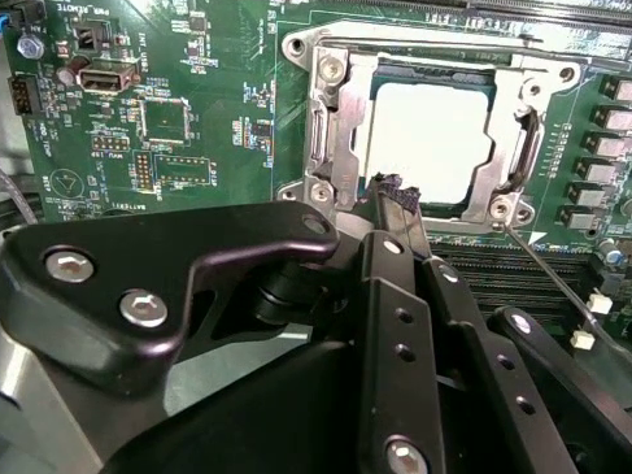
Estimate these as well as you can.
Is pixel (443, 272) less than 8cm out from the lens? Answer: no
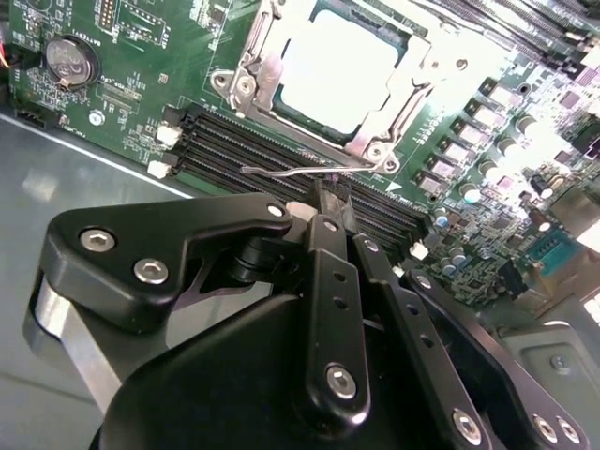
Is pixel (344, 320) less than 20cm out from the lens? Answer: yes
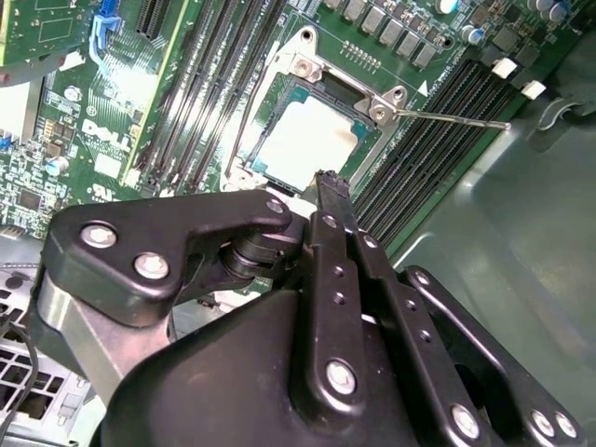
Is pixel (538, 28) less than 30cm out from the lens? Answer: yes
